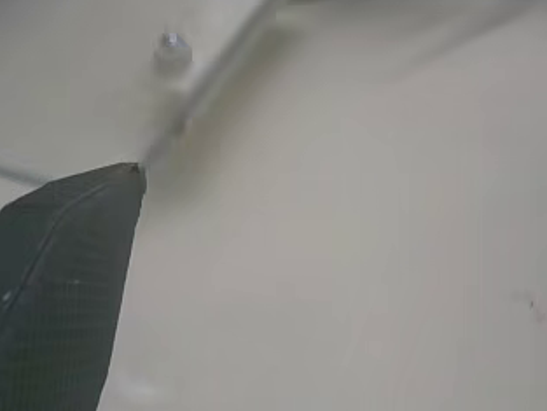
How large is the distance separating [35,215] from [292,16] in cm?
25.9

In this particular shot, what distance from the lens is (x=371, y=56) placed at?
307 mm

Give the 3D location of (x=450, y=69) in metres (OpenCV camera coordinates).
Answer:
(0.082, -0.063, 0.309)

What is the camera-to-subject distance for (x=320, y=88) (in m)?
0.29

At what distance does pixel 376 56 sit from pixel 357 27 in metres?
0.02

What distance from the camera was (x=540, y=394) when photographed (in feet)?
0.69

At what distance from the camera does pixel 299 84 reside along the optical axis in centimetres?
28.6

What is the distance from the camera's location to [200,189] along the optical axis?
243 mm

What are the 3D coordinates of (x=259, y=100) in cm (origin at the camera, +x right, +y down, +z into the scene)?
(-0.5, -4.2, 27.5)

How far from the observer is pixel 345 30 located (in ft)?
1.04

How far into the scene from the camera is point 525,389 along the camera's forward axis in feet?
0.70

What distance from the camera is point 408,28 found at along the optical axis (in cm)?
32.4

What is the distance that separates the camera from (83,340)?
3.17 inches

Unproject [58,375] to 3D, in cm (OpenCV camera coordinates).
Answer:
(-2.2, 1.7, 7.4)
